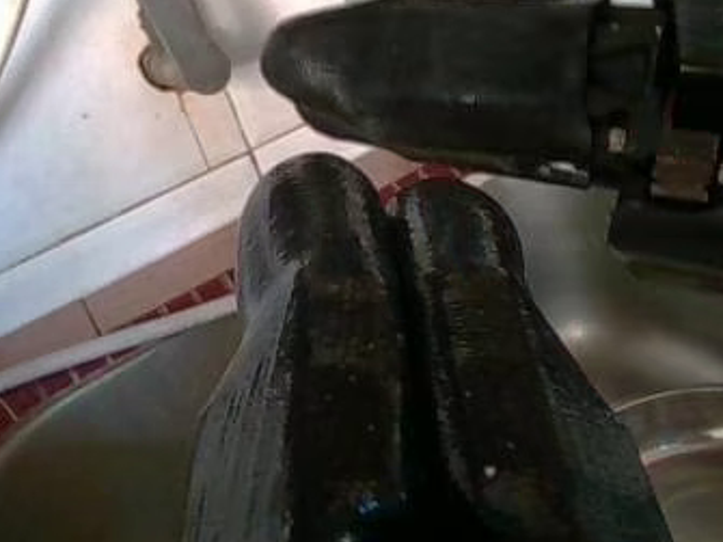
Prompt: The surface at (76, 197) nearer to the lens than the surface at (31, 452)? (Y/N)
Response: N

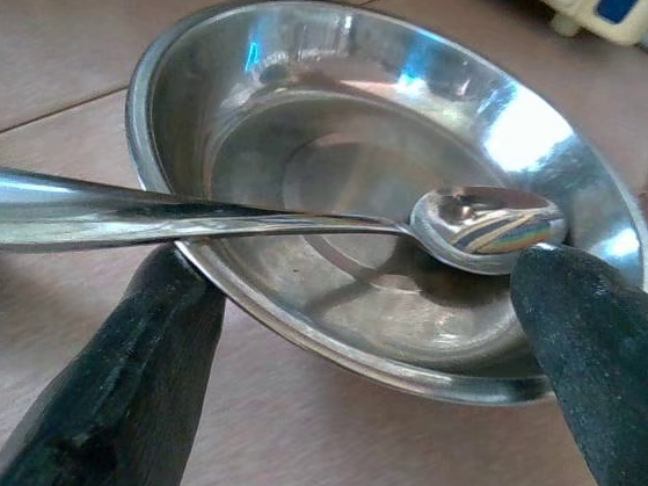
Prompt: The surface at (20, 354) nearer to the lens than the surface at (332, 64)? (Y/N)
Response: Y

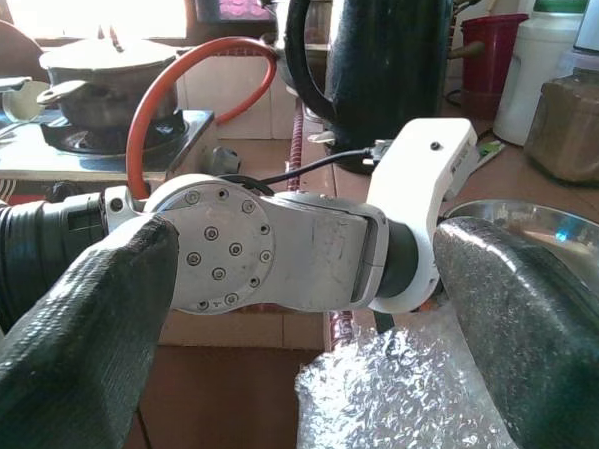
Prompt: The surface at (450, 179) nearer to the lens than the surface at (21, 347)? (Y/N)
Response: N

